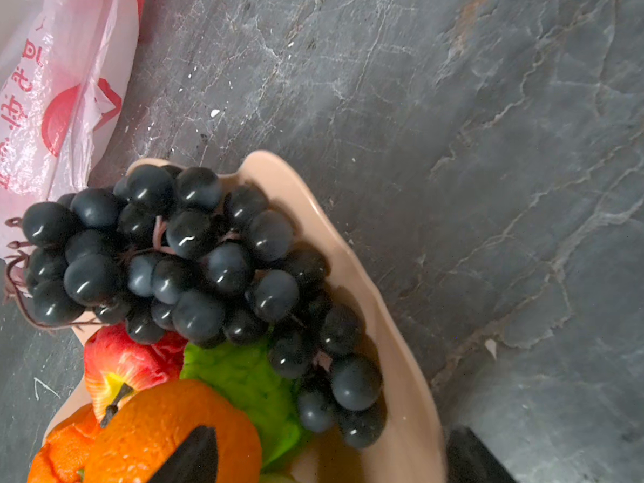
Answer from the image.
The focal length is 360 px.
farther of point (608, 35) and point (244, 44):
Point (244, 44).
point (80, 249) camera distance:
13.7 centimetres.
point (195, 311) or point (195, 144) farther away:
Point (195, 144).
